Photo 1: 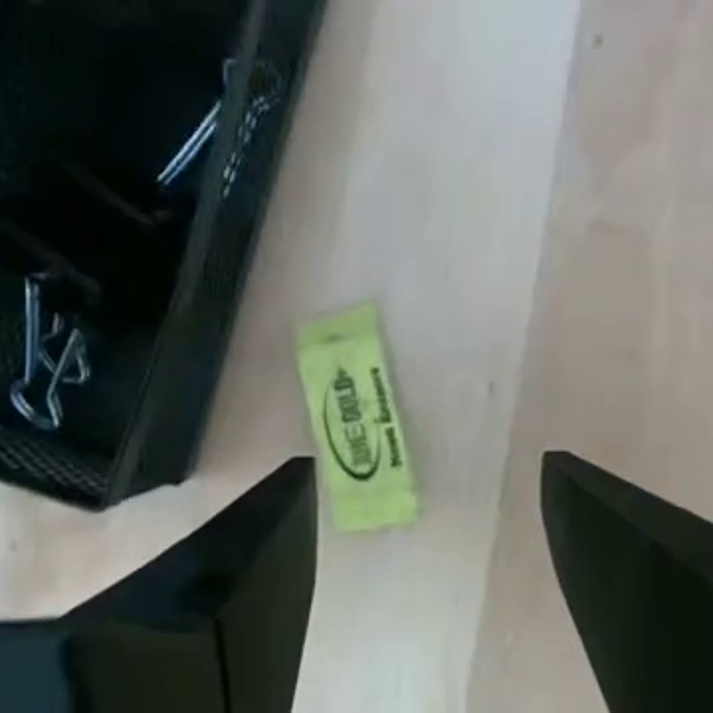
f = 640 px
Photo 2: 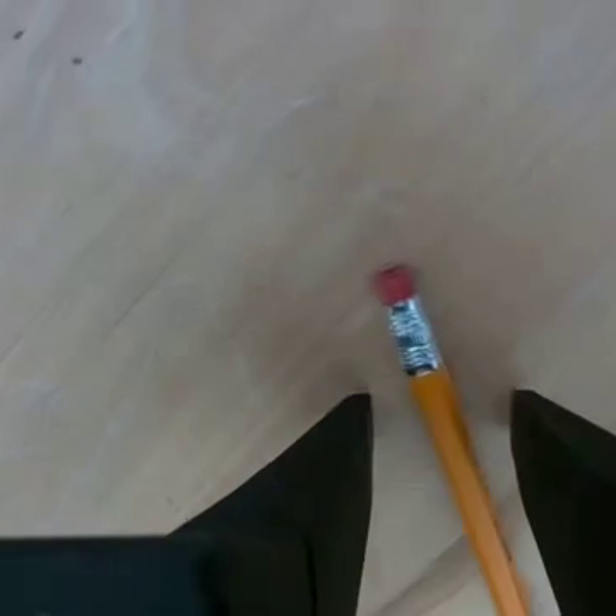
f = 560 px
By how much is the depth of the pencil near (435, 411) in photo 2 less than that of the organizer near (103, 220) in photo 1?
3.9 centimetres
